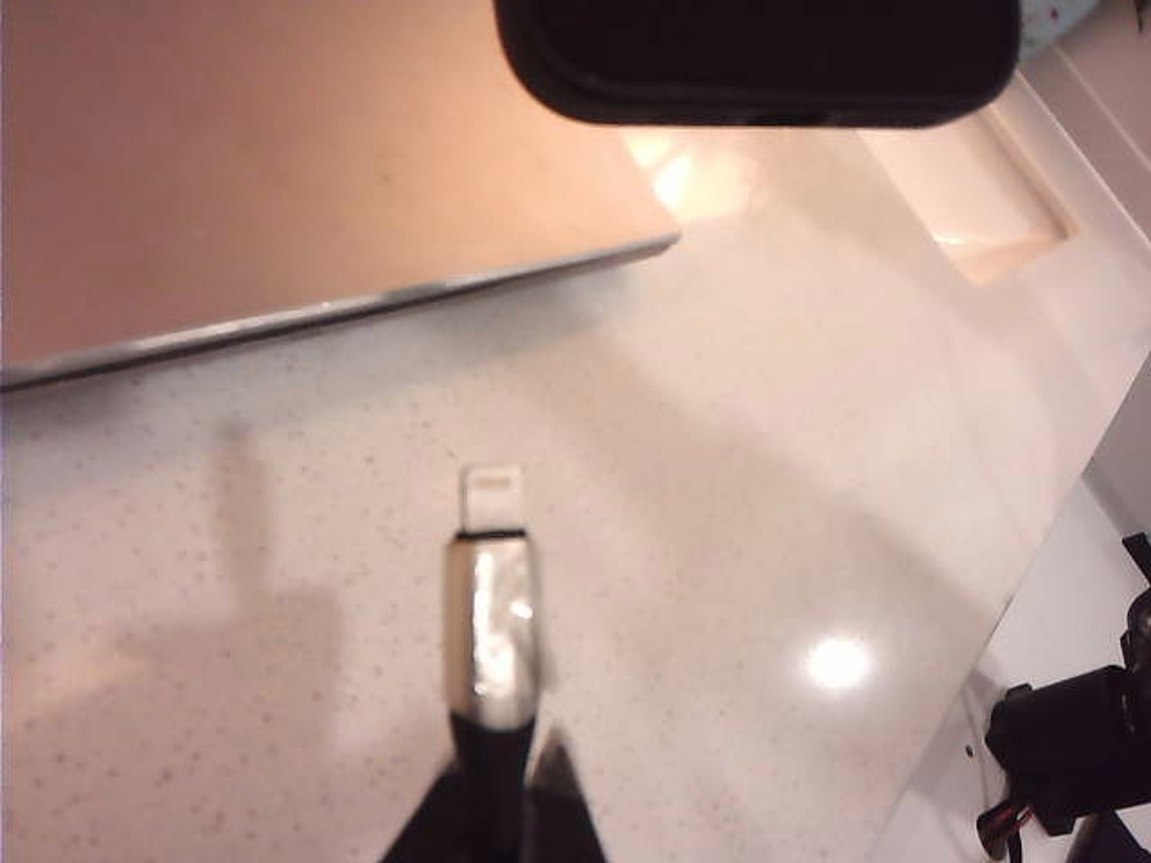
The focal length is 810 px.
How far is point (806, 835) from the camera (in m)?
0.232
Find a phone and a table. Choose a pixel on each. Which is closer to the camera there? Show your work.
Phone: pixel (756, 54), depth ≈ 10.9 cm
Table: pixel (756, 452), depth ≈ 30.8 cm
Compare the depths: 10.9 < 30.8
Answer: phone
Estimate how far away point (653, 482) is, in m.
0.264
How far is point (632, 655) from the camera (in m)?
0.225
